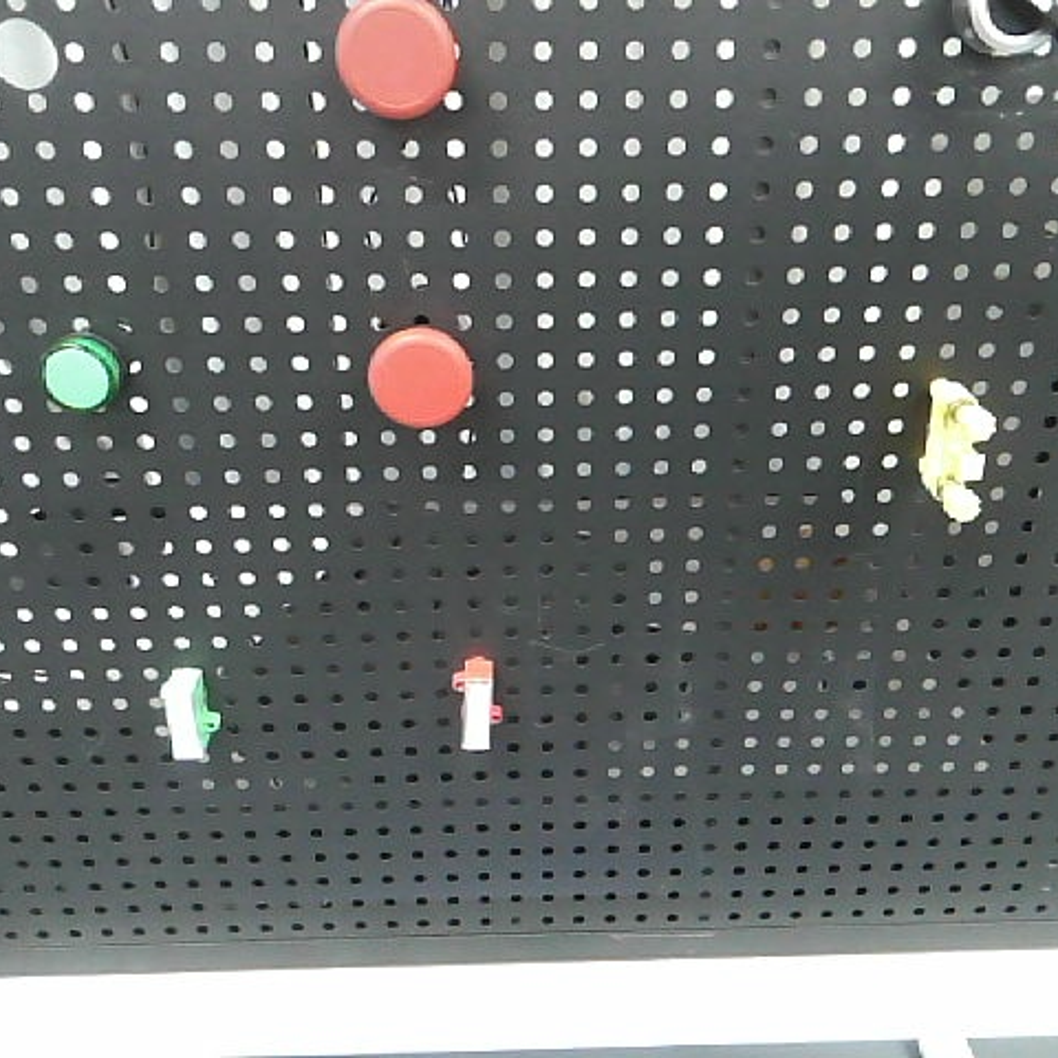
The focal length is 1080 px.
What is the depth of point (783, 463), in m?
0.446
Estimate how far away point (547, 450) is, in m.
0.440
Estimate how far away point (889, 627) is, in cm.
48.2
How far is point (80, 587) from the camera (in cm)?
46.0
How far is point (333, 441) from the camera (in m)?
0.432
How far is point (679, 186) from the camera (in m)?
0.395
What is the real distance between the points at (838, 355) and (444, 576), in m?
0.185
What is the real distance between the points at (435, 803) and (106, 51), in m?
0.341
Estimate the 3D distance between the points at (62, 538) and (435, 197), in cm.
21.1
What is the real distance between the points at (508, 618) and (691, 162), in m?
0.203
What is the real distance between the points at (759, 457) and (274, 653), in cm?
22.5
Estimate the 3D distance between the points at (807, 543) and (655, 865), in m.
0.188
